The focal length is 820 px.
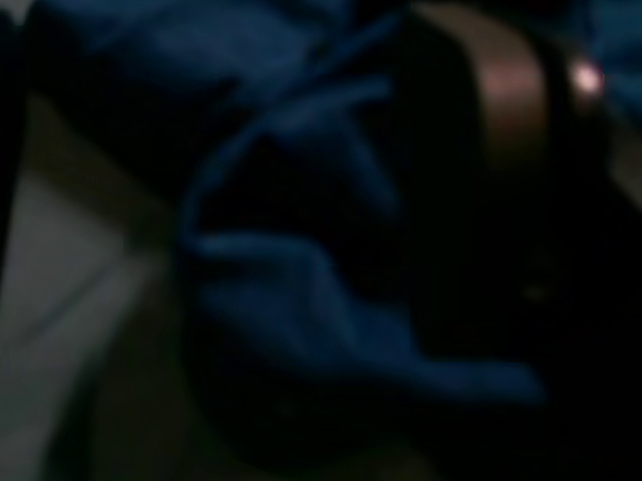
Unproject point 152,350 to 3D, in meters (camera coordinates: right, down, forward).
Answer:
(-0.040, 0.025, 0.190)

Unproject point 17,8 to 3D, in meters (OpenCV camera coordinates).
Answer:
(-0.069, -0.052, 0.174)

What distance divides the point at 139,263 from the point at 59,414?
0.037m

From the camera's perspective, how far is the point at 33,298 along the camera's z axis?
0.178 m

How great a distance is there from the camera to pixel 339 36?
18.6cm

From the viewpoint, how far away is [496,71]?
0.277 feet

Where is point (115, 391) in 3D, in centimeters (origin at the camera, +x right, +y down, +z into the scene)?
(-4.7, 3.4, 18.7)

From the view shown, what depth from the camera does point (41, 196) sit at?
178 millimetres

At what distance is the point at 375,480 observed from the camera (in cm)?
21.7

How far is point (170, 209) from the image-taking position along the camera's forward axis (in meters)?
0.191

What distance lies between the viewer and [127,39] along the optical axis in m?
0.171

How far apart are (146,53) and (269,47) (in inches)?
1.09

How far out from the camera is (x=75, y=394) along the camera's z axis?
0.184 metres

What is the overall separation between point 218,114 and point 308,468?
91 mm

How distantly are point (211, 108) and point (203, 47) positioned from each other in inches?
0.54

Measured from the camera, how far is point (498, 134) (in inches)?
3.30
